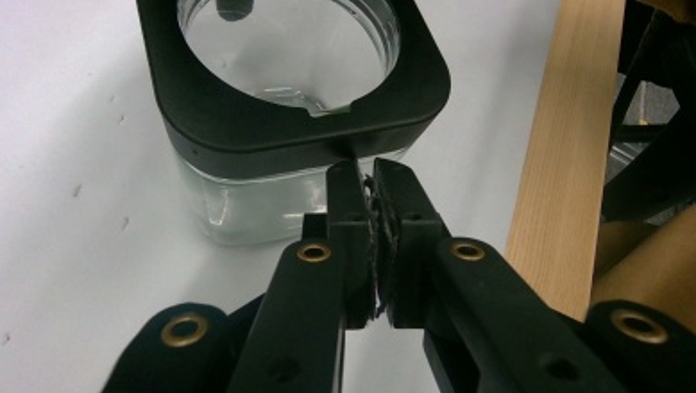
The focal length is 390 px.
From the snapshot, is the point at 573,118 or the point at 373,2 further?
the point at 573,118

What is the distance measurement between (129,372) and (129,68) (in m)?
0.166

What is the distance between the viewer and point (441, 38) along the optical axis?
240 millimetres

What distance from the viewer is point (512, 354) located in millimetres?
51

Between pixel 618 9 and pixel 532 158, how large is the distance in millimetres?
190

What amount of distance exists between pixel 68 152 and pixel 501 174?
0.665ft

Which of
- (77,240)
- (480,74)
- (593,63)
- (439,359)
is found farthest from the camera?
(593,63)

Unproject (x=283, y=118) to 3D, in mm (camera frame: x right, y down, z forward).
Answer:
(-14, -17, 86)

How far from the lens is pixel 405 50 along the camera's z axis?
0.103 meters

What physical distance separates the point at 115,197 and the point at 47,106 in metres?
0.051

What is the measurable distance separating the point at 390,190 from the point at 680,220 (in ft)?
0.770

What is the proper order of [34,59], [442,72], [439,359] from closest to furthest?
1. [439,359]
2. [442,72]
3. [34,59]

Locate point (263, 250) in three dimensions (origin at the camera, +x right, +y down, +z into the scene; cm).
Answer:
(-3.5, 2.2, 15.8)

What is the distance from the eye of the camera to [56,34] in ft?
0.562

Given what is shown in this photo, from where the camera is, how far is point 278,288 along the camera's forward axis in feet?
0.213

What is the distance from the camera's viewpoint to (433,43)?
106 mm

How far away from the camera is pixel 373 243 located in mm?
85

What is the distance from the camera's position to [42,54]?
165 mm

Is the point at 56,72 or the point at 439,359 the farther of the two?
the point at 56,72

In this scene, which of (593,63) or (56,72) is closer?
(56,72)

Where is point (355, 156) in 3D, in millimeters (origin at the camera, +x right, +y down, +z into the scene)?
(2, -9, 91)

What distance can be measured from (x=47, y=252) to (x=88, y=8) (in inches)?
4.80

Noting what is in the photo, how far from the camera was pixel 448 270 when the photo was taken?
0.068 meters
